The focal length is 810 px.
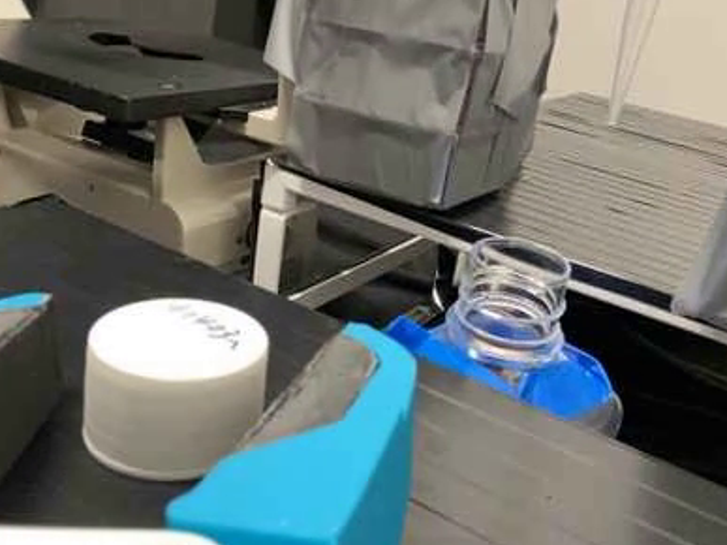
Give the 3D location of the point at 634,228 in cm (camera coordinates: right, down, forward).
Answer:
(13.4, -2.2, 39.8)

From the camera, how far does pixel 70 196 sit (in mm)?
473

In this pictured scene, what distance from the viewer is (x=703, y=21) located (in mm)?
752

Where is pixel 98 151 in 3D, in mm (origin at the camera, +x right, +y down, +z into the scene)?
(-153, -71, 494)

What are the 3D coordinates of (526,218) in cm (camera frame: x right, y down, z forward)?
(7.8, -2.6, 38.7)

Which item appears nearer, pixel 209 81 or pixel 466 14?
pixel 466 14

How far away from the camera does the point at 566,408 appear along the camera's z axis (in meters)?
0.262

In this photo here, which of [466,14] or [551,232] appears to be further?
[551,232]

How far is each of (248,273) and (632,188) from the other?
227 mm

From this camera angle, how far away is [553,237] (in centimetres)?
36.6

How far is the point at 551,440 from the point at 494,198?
0.703ft

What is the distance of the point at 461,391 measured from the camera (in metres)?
0.231

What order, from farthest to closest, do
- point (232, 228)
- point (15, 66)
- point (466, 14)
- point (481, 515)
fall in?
1. point (232, 228)
2. point (15, 66)
3. point (466, 14)
4. point (481, 515)

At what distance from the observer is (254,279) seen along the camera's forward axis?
17.28 inches

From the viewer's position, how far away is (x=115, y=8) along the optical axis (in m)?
1.158

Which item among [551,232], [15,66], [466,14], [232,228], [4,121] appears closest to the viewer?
[466,14]

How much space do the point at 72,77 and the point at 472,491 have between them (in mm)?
306

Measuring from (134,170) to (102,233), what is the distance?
0.586 feet

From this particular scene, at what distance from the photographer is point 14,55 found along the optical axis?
433mm

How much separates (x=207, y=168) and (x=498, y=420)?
280 millimetres

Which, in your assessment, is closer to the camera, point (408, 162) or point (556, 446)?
point (556, 446)

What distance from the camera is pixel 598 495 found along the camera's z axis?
0.193m

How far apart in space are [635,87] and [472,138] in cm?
50.2
